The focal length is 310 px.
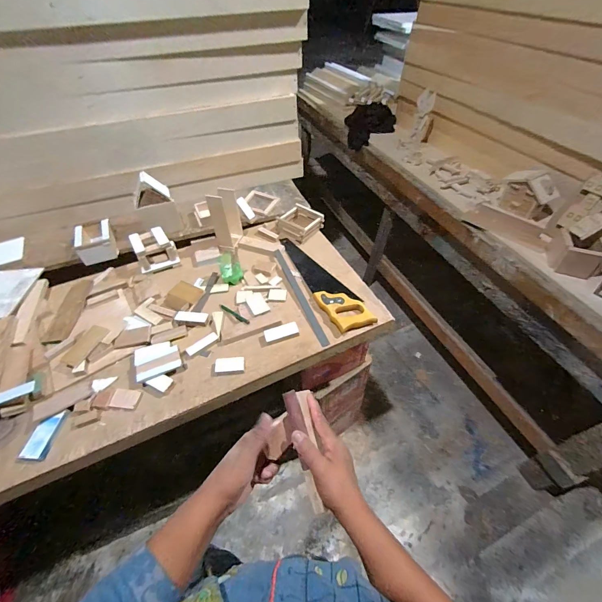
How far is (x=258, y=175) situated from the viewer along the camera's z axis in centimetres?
115.6

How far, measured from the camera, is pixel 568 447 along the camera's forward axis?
1.070 meters

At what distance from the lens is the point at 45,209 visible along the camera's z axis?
1.007 m

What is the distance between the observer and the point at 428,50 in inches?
53.38

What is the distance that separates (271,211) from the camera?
1.055m

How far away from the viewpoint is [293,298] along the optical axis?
0.816 m

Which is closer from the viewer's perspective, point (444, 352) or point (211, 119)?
point (211, 119)

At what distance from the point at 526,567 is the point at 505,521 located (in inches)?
5.37

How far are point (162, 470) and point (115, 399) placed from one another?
3.128 ft

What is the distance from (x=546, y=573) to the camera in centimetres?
107.4

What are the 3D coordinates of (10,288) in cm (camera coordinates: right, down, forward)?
(-76.4, -3.3, 80.7)

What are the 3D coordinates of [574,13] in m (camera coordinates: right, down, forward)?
(0.919, -0.964, 1.012)

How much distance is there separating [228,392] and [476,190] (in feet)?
3.983

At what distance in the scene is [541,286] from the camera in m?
0.916

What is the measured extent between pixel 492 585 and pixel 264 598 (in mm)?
1205

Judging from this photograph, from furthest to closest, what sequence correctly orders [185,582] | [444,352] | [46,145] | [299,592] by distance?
1. [444,352]
2. [46,145]
3. [185,582]
4. [299,592]

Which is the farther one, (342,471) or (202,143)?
(202,143)

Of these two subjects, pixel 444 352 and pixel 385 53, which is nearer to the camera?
pixel 444 352

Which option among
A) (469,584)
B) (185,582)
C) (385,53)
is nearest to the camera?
(185,582)

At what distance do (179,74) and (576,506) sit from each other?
2.085 meters

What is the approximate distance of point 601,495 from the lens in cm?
120.7

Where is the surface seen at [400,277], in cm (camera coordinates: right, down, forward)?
(57.0, -13.1, 173.8)

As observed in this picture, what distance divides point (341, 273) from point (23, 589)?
148.4 cm
